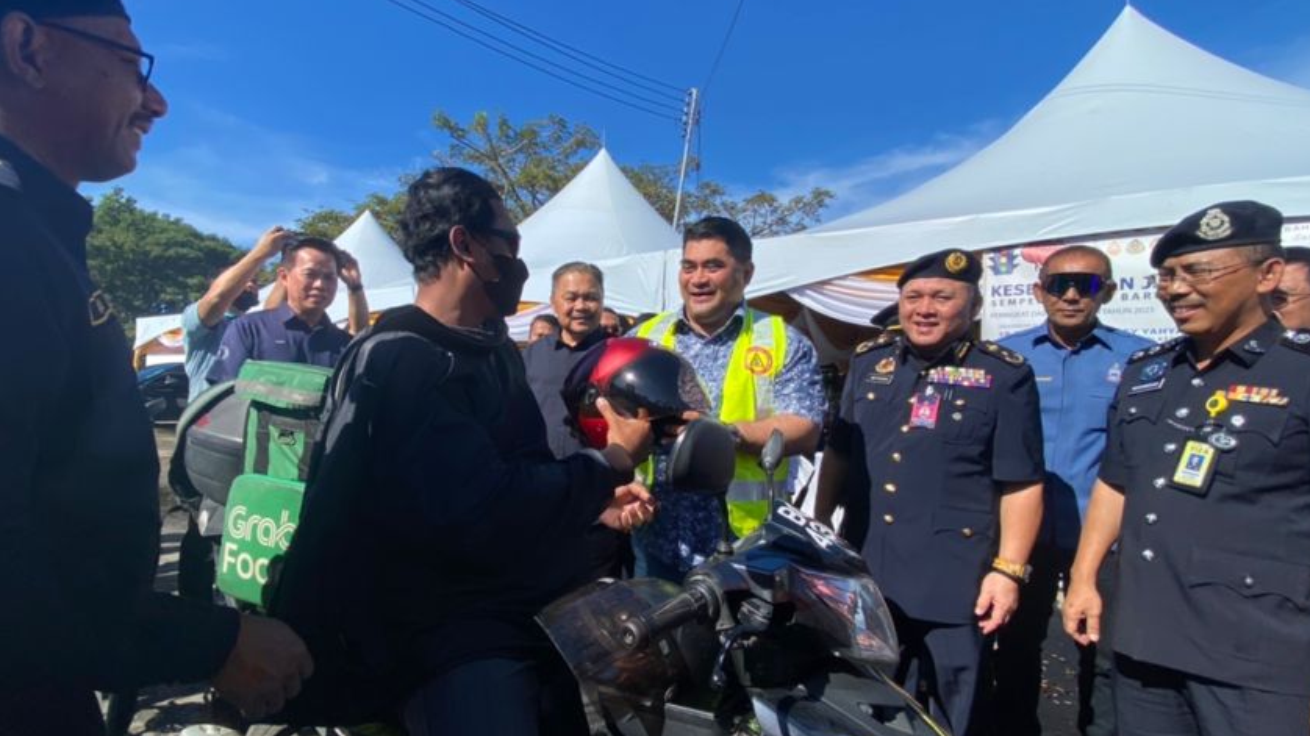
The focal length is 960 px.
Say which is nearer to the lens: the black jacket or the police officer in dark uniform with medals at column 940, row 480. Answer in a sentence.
Of the two, the black jacket and the police officer in dark uniform with medals at column 940, row 480, the one nearest the camera is the black jacket.
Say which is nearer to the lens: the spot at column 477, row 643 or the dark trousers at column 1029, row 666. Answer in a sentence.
Of the two, the spot at column 477, row 643 and the dark trousers at column 1029, row 666, the one nearest the camera is the spot at column 477, row 643.
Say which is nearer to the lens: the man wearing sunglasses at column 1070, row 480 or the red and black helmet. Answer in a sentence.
Of the two, the man wearing sunglasses at column 1070, row 480 and the red and black helmet, the one nearest the camera is the red and black helmet.
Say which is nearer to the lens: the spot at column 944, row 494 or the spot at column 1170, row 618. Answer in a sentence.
Of the two, the spot at column 944, row 494 and the spot at column 1170, row 618, the one nearest the camera is the spot at column 1170, row 618.
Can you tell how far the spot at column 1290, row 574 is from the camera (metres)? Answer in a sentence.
Measured from the camera, the spot at column 1290, row 574 is 1.83 m away.
